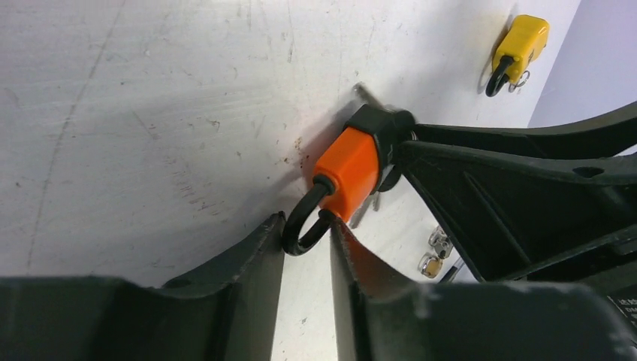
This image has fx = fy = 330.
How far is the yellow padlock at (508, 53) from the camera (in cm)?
28.5
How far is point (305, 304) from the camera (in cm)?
20.9
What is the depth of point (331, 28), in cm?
12.7
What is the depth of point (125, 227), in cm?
9.8
